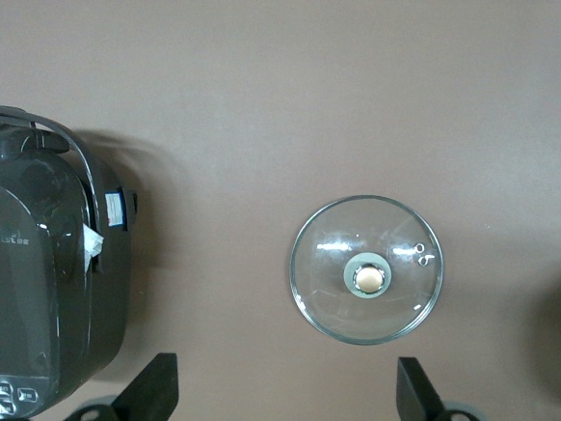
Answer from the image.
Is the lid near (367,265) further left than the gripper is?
nope

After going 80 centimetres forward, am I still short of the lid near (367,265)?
nope

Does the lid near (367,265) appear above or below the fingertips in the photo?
above

